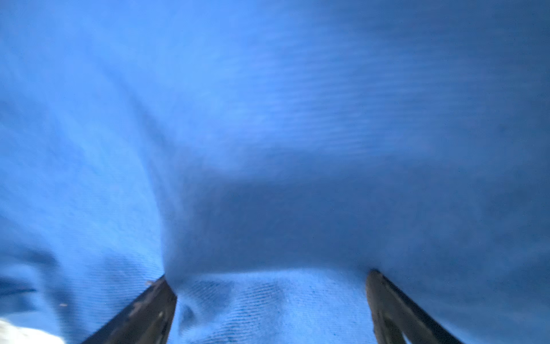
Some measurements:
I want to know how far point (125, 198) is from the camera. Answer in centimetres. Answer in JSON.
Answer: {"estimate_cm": 9.0}
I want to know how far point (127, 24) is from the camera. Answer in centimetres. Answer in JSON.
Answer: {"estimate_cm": 6.0}
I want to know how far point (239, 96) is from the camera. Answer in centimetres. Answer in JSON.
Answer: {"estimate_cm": 6.3}
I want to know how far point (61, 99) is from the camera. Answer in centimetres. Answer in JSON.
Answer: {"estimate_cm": 7.2}
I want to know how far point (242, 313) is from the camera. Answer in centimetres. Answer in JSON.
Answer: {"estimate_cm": 10.7}
